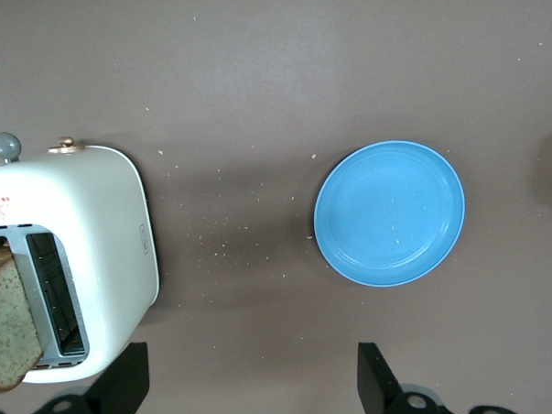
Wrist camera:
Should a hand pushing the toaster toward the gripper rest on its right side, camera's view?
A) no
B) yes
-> A
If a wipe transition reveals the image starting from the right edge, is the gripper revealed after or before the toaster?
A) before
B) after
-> A
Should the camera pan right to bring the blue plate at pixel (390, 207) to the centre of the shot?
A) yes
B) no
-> A
